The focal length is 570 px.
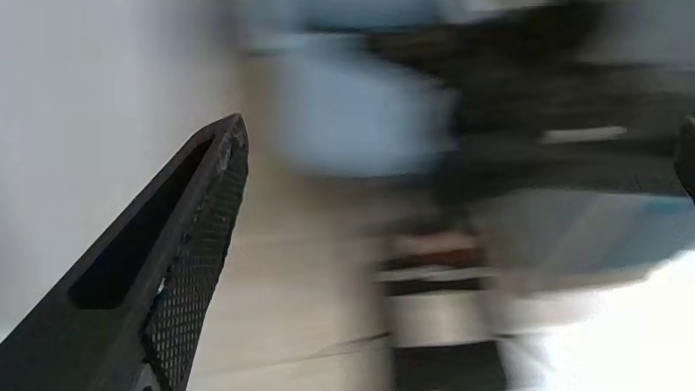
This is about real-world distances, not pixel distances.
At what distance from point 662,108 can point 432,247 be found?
0.256 metres

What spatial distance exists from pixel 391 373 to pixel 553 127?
25.9cm

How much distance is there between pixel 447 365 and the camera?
52.0 centimetres

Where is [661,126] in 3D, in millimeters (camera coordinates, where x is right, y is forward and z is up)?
(284, 478, 62)

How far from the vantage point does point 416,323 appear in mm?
540

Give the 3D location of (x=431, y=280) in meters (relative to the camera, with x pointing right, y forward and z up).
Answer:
(0.087, 0.575, -0.085)

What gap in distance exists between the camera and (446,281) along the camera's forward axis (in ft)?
1.902

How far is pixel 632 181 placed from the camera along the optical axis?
51.8 centimetres

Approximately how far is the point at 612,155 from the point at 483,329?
8.19 inches

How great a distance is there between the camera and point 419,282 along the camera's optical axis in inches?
22.50

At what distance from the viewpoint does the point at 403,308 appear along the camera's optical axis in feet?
1.801

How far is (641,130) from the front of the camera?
0.482 m

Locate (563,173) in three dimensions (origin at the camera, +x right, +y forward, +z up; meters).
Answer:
(0.203, 0.511, 0.021)

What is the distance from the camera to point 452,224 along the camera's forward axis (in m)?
0.574

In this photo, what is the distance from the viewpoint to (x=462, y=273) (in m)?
0.583
